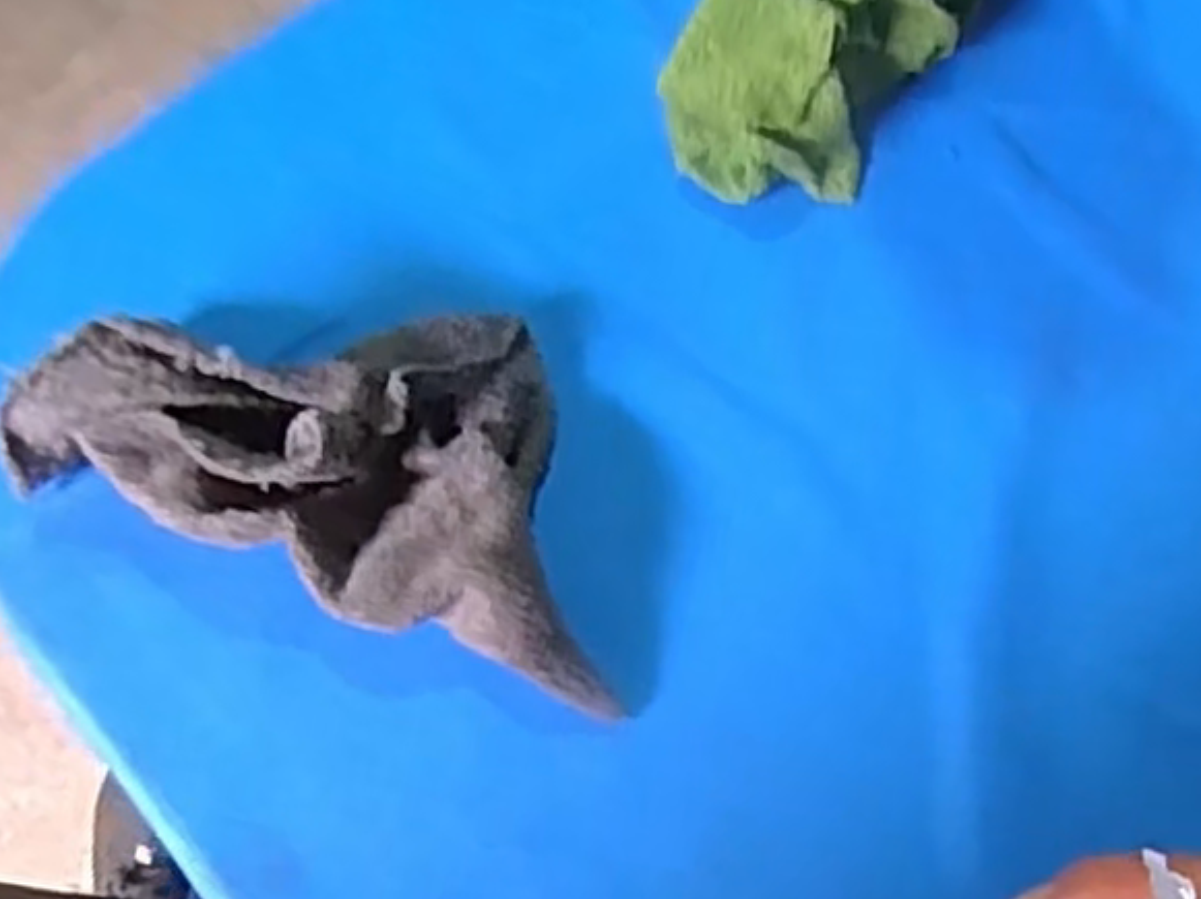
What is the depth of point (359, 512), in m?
0.326
